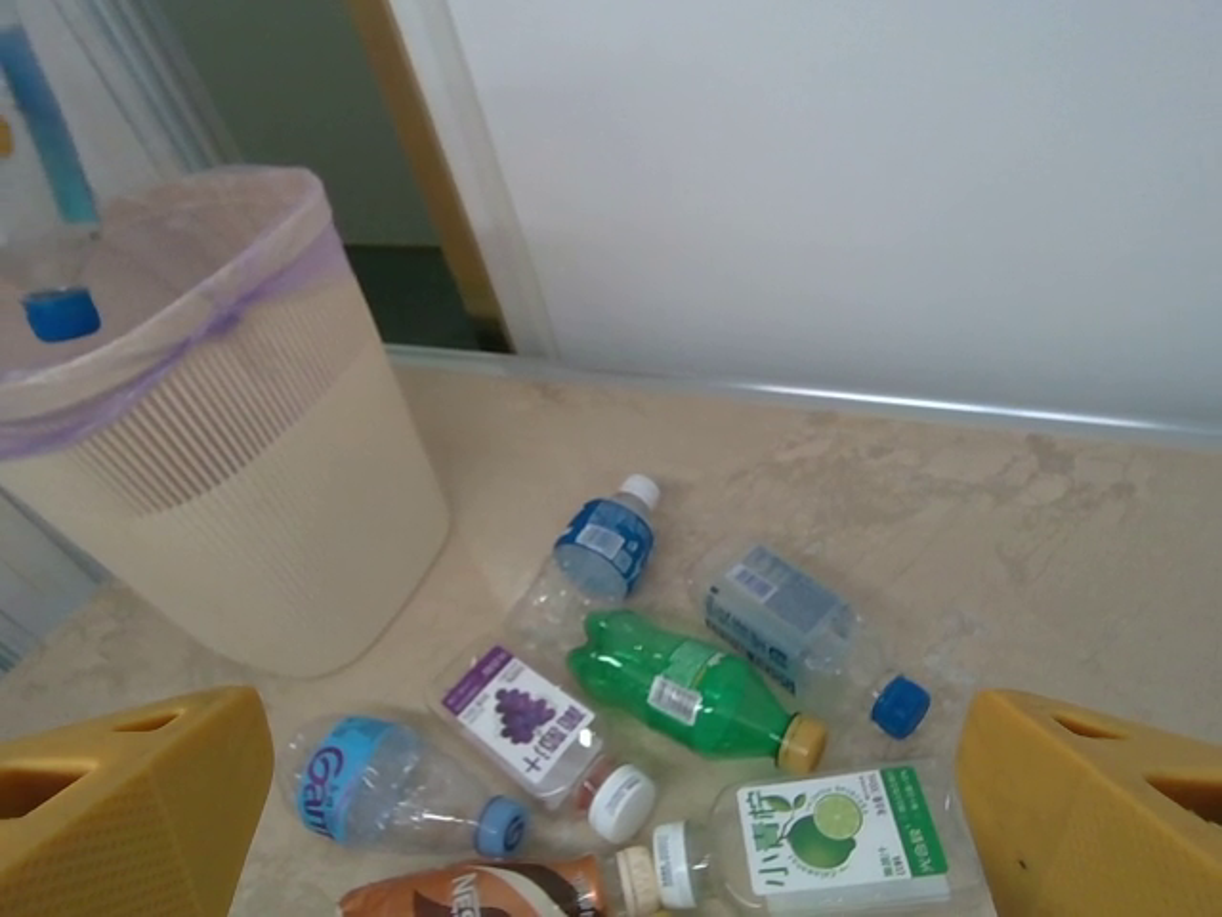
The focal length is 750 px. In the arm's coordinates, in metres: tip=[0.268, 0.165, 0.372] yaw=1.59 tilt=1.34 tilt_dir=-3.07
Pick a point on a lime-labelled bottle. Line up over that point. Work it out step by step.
Lime-labelled bottle: pixel (850, 841)
Where the gripper would land: below the picture
Gap right in the picture ≈ 0.048 m
Gap up in the picture ≈ 0.109 m
Picture right, in the arm's axes = (cos(yaw), sin(yaw)) = (cos(1.59), sin(1.59)) = (-0.019, 1.000)
Picture up, in the arm's axes = (-sin(yaw), cos(yaw)) = (-1.000, -0.019)
Move = gap right * picture right + gap up * picture up = 0.048 * (-0.019, 1.000) + 0.109 * (-1.000, -0.019) = (-0.110, 0.046) m
New position = tip + move = (0.268, 0.165) + (-0.110, 0.046) = (0.158, 0.211) m
Distance to move = sqrt((-0.110)^2 + 0.046^2) = 0.119 m
Lined up already (within 0.02 m)? 0.119 >= 0.02, so no
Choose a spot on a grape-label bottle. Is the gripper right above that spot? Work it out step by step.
Grape-label bottle: pixel (506, 705)
Where the gripper would land: below the picture
Gap right in the picture ≈ -0.139 m
Gap up in the picture ≈ 0.207 m
Picture right, in the arm's axes = (cos(yaw), sin(yaw)) = (cos(1.59), sin(1.59)) = (-0.019, 1.000)
Picture up, in the arm's axes = (-sin(yaw), cos(yaw)) = (-1.000, -0.019)
Move = gap right * picture right + gap up * picture up = -0.139 * (-0.019, 1.000) + 0.207 * (-1.000, -0.019) = (-0.204, -0.143) m
New position = tip + move = (0.268, 0.165) + (-0.204, -0.143) = (0.064, 0.022) m
Distance to move = sqrt((-0.204)^2 + (-0.143)^2) = 0.249 m
Lined up (within 0.02 m)? 0.249 >= 0.02, so no
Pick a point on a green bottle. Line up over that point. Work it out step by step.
Green bottle: pixel (701, 696)
Where the gripper would land: below the picture
Gap right in the picture ≈ -0.016 m
Gap up in the picture ≈ 0.186 m
Picture right, in the arm's axes = (cos(yaw), sin(yaw)) = (cos(1.59), sin(1.59)) = (-0.019, 1.000)
Picture up, in the arm's axes = (-sin(yaw), cos(yaw)) = (-1.000, -0.019)
Move = gap right * picture right + gap up * picture up = -0.016 * (-0.019, 1.000) + 0.186 * (-1.000, -0.019) = (-0.186, -0.020) m
New position = tip + move = (0.268, 0.165) + (-0.186, -0.020) = (0.082, 0.145) m
Distance to move = sqrt((-0.186)^2 + (-0.020)^2) = 0.187 m
Lined up already (within 0.02 m)? 0.187 >= 0.02, so no
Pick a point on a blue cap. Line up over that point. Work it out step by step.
Blue cap: pixel (902, 705)
Where the gripper would land: below the picture
Gap right in the picture ≈ 0.092 m
Gap up in the picture ≈ 0.178 m
Picture right, in the arm's axes = (cos(yaw), sin(yaw)) = (cos(1.59), sin(1.59)) = (-0.019, 1.000)
Picture up, in the arm's axes = (-sin(yaw), cos(yaw)) = (-1.000, -0.019)
Move = gap right * picture right + gap up * picture up = 0.092 * (-0.019, 1.000) + 0.178 * (-1.000, -0.019) = (-0.180, 0.089) m
New position = tip + move = (0.268, 0.165) + (-0.180, 0.089) = (0.088, 0.254) m
Distance to move = sqrt((-0.180)^2 + 0.089^2) = 0.201 m
Lined up already (within 0.02 m)? 0.201 >= 0.02, so no
